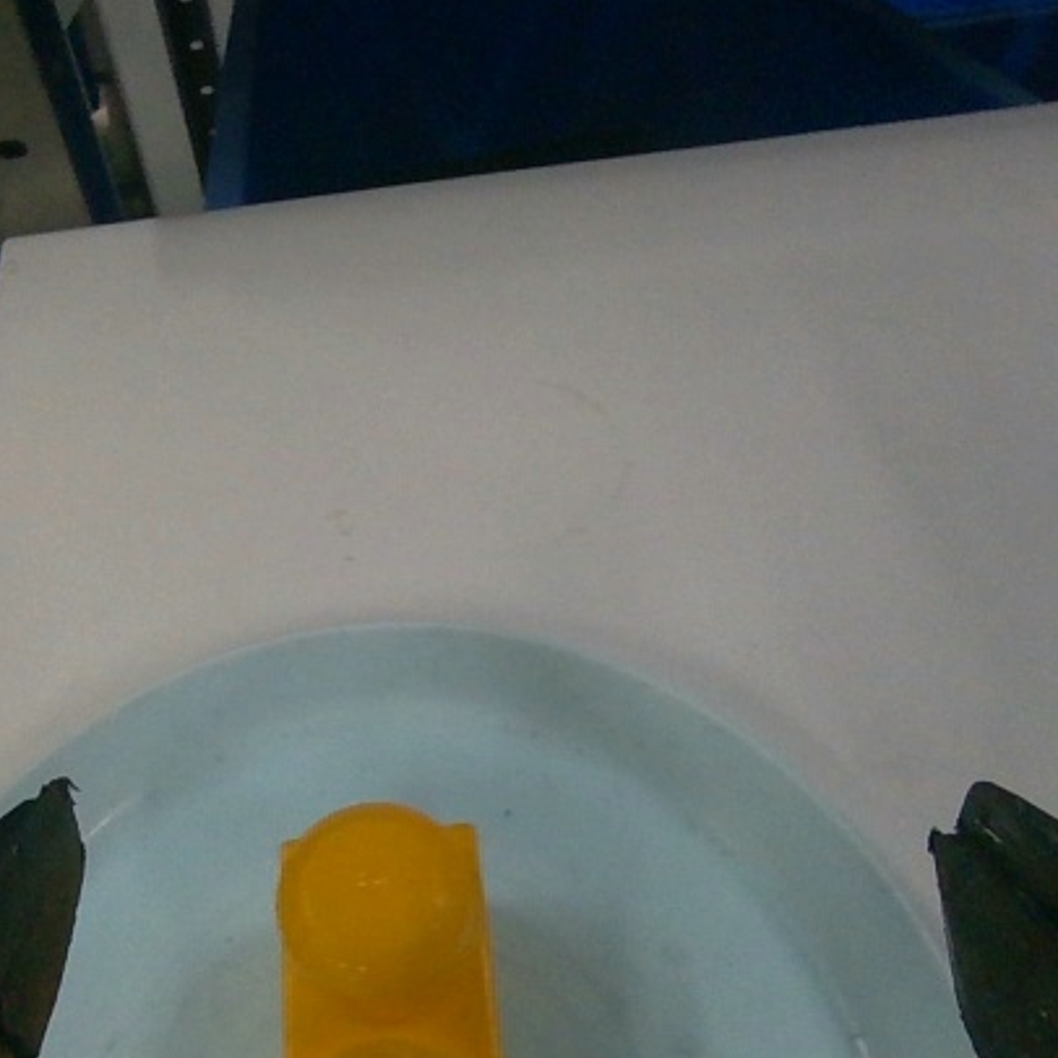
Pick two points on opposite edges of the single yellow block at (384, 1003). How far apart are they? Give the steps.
Actual size ≈ 3.0 cm
Opposite edges: (282, 1003), (499, 1003)
Size in the image = 499 - 282 = 217 px
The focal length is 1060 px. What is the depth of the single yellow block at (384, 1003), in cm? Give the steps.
Depth = focal length * actual size / size in the image = 1060 * 3.0 / 217 = 14.7 cm
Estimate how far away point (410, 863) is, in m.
0.139
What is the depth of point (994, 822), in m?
0.093
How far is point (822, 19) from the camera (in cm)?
59.1
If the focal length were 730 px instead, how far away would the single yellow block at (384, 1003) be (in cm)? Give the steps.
Depth = focal length * actual size / size in the image = 730 * 3.0 / 217 = 10.1 cm
